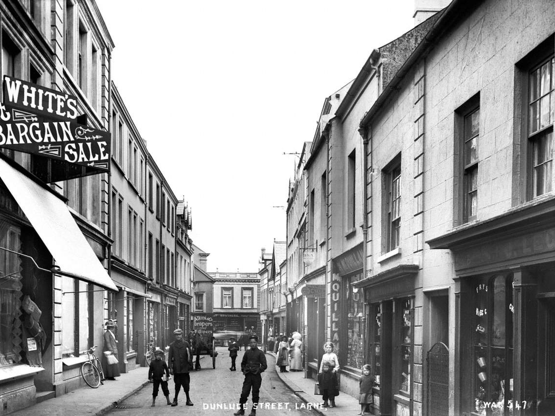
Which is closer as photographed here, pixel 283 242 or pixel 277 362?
pixel 277 362

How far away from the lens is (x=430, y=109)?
12.2 metres

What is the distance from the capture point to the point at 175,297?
5094 cm

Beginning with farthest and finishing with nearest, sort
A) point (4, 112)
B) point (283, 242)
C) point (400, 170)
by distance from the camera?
point (283, 242)
point (400, 170)
point (4, 112)

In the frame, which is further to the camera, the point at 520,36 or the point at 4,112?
the point at 4,112

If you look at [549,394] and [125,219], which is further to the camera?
[125,219]

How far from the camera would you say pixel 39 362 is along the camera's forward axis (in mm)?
16740

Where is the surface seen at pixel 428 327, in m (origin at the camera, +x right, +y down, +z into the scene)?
(2.46, 1.95, 12.27)

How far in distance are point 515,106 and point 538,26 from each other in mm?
1013

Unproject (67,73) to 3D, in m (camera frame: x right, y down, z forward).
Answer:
(-5.39, -3.45, 19.30)

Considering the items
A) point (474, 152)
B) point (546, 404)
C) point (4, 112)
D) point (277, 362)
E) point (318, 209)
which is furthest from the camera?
point (277, 362)

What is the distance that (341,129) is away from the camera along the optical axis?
22.7 metres

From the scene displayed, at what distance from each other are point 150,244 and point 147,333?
5.71 m

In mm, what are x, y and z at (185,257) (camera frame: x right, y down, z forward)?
(-7381, 3982, 60090)

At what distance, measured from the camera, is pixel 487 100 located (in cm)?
976

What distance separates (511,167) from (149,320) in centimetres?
2993

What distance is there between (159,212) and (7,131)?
101 ft

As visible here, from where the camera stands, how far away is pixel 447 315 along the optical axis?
12099 mm

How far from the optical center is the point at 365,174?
57.0ft

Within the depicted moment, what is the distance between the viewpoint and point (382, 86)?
1723 cm

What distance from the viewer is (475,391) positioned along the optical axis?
33.7 ft

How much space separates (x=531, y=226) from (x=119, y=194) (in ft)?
74.2

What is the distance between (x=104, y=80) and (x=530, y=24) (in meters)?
19.1
